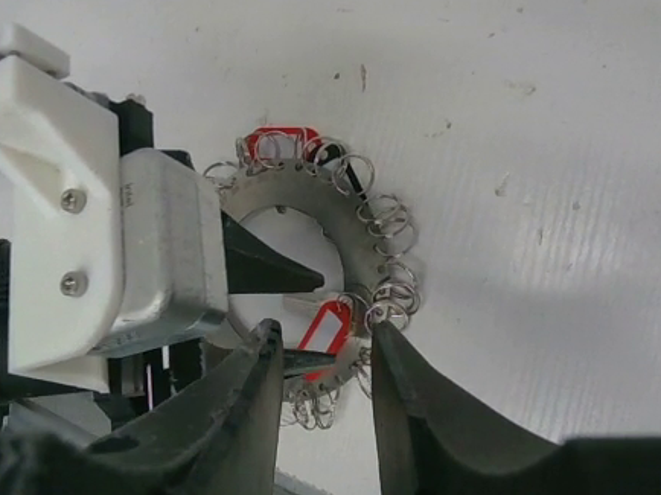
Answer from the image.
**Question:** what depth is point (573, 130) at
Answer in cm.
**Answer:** Roughly 27 cm.

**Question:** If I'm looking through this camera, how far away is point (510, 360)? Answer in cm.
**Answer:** Approximately 29 cm.

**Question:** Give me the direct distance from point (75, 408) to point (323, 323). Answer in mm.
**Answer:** Around 236 mm, point to point.

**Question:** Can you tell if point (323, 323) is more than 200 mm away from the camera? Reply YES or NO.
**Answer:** YES.

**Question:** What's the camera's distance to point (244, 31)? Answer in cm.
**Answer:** It's 36 cm away.

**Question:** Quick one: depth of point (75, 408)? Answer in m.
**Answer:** 0.44 m or so.

